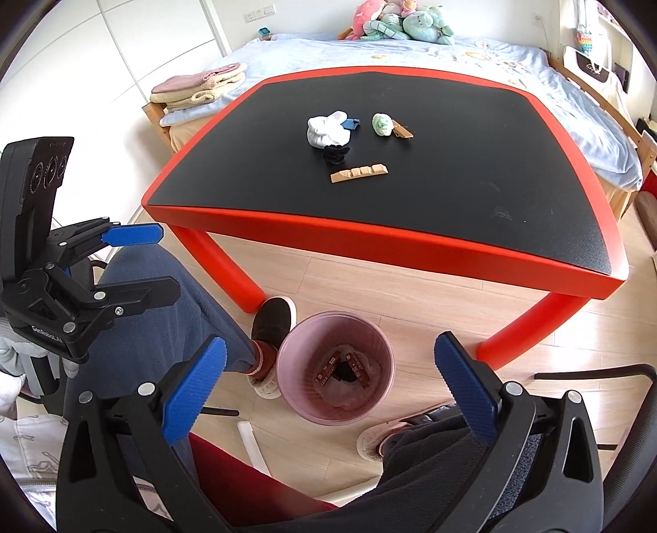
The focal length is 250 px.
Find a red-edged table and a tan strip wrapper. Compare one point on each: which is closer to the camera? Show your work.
Red-edged table: pixel (411, 250), depth: about 21.3 cm
Tan strip wrapper: pixel (359, 172), depth: about 25.0 cm
Comparison: 21.3 < 25.0
Closer to the camera: red-edged table
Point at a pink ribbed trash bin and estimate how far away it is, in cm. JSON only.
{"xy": [335, 367], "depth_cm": 58.0}
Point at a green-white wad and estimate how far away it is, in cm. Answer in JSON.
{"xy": [382, 124], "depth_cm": 27.6}
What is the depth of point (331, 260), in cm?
76.8
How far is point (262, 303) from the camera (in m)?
0.726
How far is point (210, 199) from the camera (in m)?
0.286
